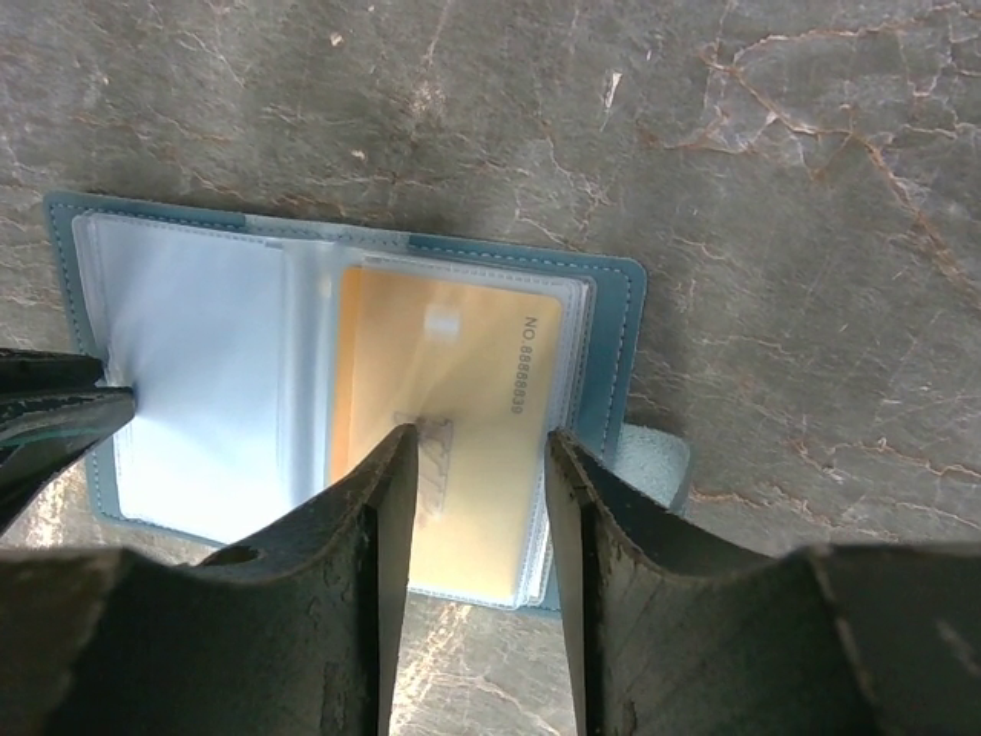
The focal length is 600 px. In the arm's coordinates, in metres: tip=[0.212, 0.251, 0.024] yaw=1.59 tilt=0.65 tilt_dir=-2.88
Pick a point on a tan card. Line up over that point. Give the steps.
Tan card: at (454, 359)
Where the gripper would land: (484, 431)
Offset right in the image: about -0.008 m
Offset up in the image: about 0.019 m
Image right, in the arm's axes = (cos(yaw), sin(yaw)) = (cos(1.59), sin(1.59)) = (-0.019, 1.000)
Image up, in the arm's axes = (-sin(yaw), cos(yaw)) = (-1.000, -0.019)
Move = offset right * image right + offset up * image up = -0.008 * (-0.019, 1.000) + 0.019 * (-1.000, -0.019) = (-0.019, -0.008) m
Target = tip + move = (0.212, 0.251) + (-0.019, -0.008) = (0.193, 0.243) m
Length of the move = sqrt((-0.019)^2 + (-0.008)^2) = 0.021 m
Lined up to begin with (within 0.02 m)? 0.021 >= 0.02, so no
